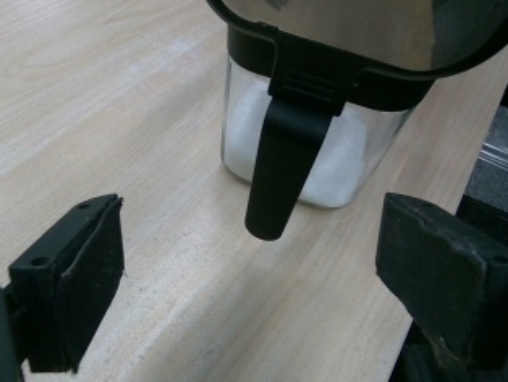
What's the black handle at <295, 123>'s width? 1.7 cm
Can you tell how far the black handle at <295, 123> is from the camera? 10.0 cm
